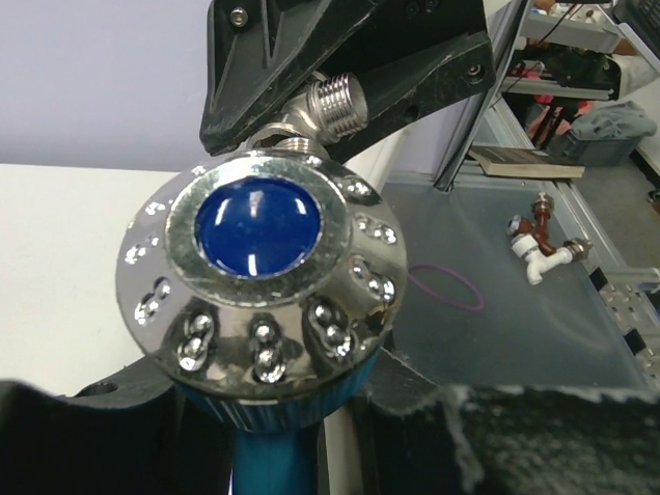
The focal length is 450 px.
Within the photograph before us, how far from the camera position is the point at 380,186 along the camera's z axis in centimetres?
56.2

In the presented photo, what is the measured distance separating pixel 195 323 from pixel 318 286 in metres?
0.017

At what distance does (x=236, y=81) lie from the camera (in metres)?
0.160

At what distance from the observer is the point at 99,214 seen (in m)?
0.709

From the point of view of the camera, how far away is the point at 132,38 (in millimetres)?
664

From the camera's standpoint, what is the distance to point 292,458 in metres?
0.083

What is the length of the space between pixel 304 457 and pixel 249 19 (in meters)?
0.163

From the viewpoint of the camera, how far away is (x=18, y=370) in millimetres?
524

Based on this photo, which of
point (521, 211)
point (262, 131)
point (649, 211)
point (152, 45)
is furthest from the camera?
point (649, 211)

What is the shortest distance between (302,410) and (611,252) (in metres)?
0.909

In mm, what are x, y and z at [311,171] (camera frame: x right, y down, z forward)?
(-3, -11, 66)

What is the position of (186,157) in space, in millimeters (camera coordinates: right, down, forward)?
(-272, -170, 834)

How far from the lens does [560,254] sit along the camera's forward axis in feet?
2.527

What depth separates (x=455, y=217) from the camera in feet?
2.754

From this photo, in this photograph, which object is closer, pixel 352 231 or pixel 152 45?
pixel 352 231

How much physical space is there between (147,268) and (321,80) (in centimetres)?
12.1

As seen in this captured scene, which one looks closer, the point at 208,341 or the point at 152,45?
the point at 208,341

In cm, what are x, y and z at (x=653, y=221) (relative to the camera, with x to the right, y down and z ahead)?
(153.1, -12.2, 223.3)

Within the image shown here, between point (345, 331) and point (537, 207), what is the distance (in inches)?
34.52

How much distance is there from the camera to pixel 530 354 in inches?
26.37

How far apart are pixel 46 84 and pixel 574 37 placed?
832mm

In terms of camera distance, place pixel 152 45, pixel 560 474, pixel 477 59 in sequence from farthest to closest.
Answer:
1. pixel 152 45
2. pixel 477 59
3. pixel 560 474

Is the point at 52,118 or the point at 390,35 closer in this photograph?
the point at 390,35
